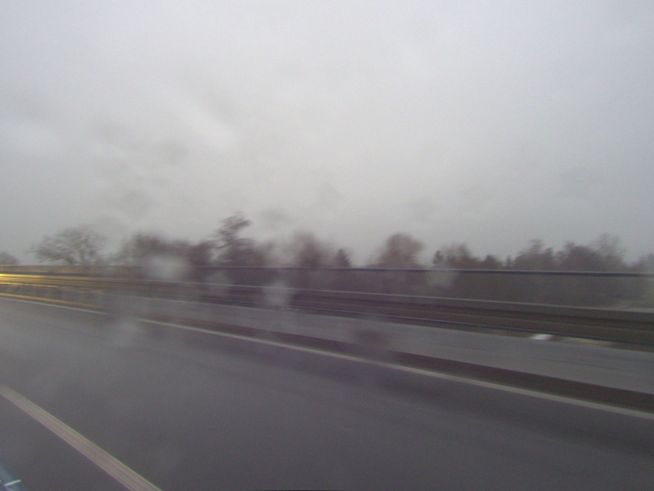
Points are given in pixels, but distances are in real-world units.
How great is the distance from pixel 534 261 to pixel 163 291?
7982mm

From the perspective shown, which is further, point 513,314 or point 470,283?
point 470,283

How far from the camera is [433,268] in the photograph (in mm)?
7042

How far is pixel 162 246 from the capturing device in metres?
62.1

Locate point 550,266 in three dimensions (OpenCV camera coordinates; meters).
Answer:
(3.15, 0.29, 5.97)

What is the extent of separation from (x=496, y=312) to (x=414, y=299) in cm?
111

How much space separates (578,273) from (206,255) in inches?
1155

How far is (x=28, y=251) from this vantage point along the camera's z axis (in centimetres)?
5200

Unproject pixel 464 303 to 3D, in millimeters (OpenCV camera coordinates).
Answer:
(1807, 742, 5506)

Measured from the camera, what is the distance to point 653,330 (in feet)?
14.3

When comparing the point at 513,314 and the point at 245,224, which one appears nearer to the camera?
the point at 513,314

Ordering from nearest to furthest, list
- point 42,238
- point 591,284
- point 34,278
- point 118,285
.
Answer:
1. point 591,284
2. point 118,285
3. point 34,278
4. point 42,238

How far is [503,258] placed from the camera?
638cm

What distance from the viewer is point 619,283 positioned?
5.46 meters

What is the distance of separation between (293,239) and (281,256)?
242 cm

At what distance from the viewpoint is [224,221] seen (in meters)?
37.0

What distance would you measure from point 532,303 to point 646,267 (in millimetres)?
1702

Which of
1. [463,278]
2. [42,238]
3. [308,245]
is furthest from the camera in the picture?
[42,238]

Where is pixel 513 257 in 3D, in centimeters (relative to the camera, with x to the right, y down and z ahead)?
(280, 17, 632)

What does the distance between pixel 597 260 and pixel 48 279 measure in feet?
52.0

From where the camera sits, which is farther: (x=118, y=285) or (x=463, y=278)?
(x=118, y=285)

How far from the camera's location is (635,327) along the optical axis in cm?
440

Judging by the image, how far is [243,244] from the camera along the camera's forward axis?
37.1 metres
